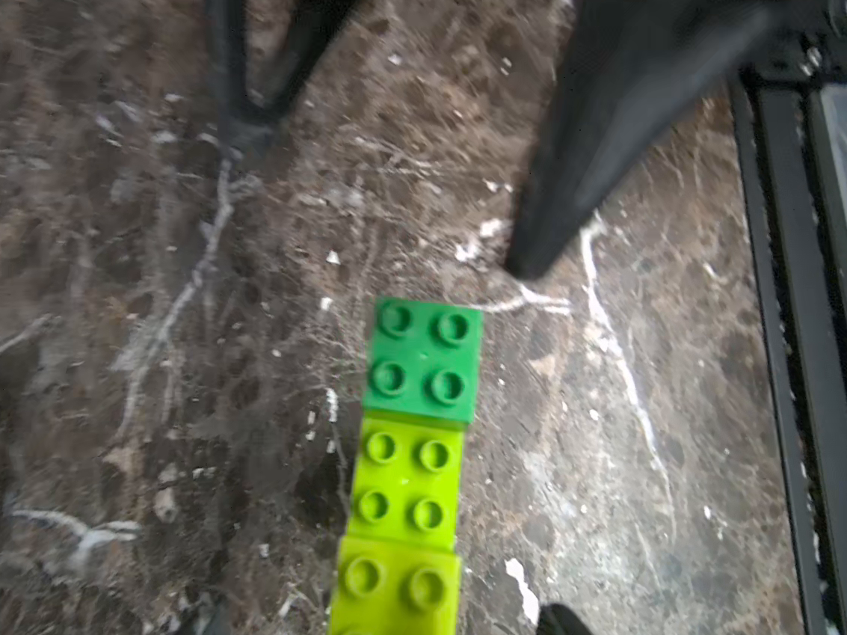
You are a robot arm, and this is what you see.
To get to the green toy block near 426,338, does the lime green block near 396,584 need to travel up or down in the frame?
up
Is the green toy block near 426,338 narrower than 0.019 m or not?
nope
